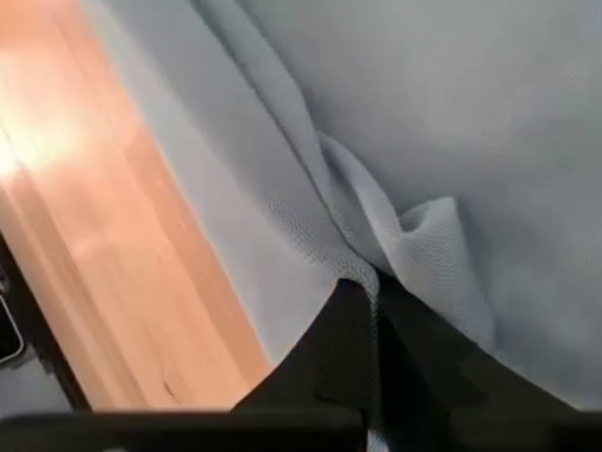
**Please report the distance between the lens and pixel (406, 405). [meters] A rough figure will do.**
about 0.08 m

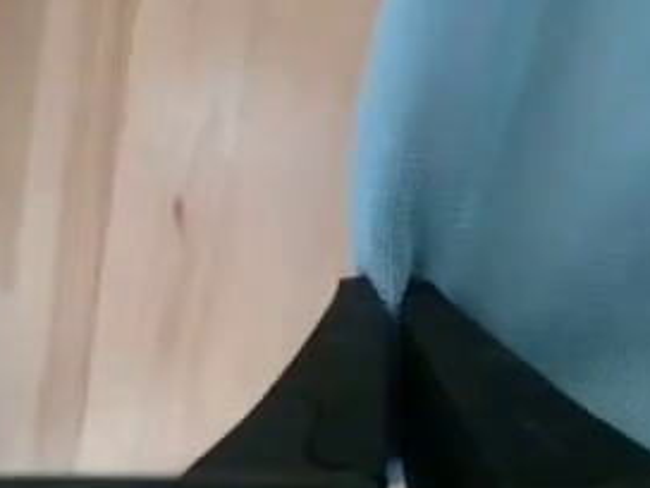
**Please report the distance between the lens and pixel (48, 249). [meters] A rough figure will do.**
about 0.25 m

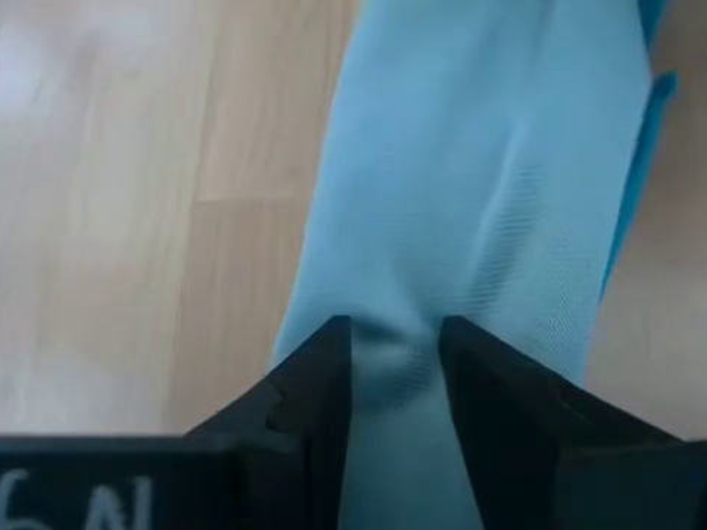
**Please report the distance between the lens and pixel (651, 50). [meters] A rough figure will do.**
about 0.12 m

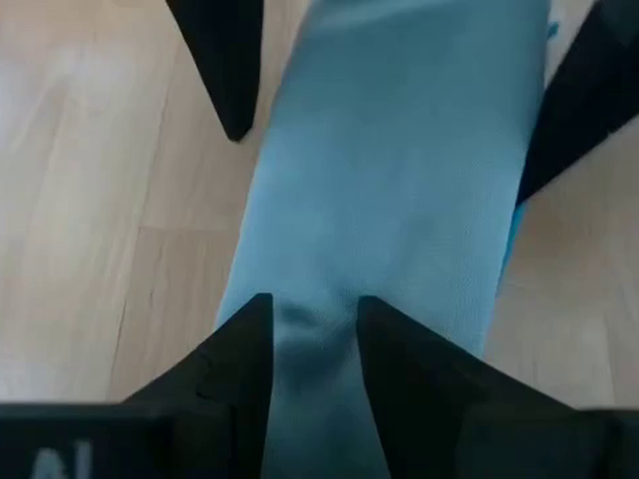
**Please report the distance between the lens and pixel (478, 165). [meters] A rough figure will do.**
about 0.12 m

